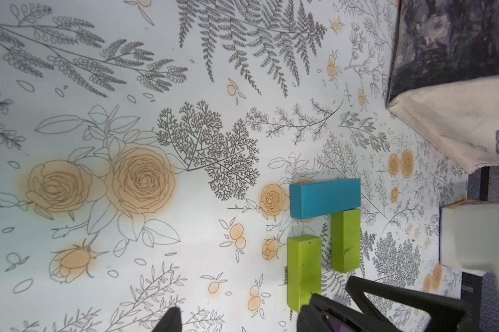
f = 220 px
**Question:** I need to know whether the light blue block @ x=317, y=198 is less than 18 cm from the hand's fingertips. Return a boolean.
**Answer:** True

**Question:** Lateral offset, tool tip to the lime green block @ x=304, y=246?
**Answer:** Right: 6.0 cm.

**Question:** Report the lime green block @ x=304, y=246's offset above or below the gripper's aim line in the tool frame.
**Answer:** Down: 4.1 cm.

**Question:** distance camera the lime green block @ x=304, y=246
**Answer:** 19.6 cm.

